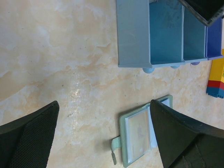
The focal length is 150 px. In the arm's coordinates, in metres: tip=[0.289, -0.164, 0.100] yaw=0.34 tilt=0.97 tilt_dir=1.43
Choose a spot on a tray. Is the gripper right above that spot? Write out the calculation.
Tray: pixel (164, 38)
Going straight down, the gripper lands at: (72, 94)
Error right in the picture ~ 0.139 m
Error up in the picture ~ 0.089 m
Picture right, in the arm's axes = (cos(yaw), sin(yaw)) = (cos(0.34), sin(0.34)) = (0.943, 0.333)
Picture up, in the arm's axes = (-sin(yaw), cos(yaw)) = (-0.333, 0.943)
Move = error right * picture right + error up * picture up = 0.139 * (0.943, 0.333) + 0.089 * (-0.333, 0.943) = (0.101, 0.130) m
Goal = tip + move = (0.289, -0.164) + (0.101, 0.130) = (0.390, -0.034) m
Length of the move = sqrt(0.101**2 + 0.130**2) = 0.165 m
Lined up (within 0.02 m)? 0.165 >= 0.02, so no
